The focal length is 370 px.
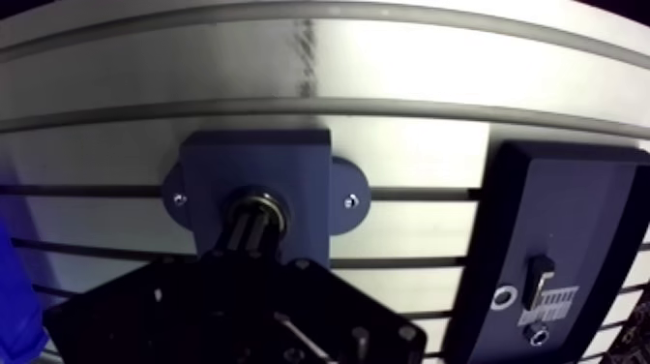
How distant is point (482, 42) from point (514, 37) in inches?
0.79

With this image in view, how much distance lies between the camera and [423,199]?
21.2 centimetres

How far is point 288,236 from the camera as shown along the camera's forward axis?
0.190m

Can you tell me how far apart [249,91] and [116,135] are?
8.6 cm

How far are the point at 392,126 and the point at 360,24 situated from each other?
0.183 ft

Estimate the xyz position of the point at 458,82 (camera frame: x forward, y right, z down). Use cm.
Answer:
(17.8, 7.2, -5.7)

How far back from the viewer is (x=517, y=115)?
19.1 cm

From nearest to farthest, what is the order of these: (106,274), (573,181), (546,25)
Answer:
(546,25), (573,181), (106,274)

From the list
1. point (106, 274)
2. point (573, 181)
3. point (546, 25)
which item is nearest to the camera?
point (546, 25)

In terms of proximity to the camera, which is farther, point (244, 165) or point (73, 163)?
point (73, 163)

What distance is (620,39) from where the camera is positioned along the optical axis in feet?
0.522

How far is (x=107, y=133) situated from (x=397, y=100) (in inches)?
6.60

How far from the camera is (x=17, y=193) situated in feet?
0.703

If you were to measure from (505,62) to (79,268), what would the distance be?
32.2 cm

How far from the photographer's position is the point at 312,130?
0.188 metres

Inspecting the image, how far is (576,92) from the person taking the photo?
6.96 inches

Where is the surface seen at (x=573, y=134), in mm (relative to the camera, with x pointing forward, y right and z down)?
(189, 156, -36)

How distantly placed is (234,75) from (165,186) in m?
0.074

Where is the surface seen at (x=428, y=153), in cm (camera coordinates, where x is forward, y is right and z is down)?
(19.7, 5.9, -2.1)

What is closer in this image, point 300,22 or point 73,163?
point 300,22

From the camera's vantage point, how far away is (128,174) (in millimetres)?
204

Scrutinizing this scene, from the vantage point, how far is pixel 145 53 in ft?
0.564
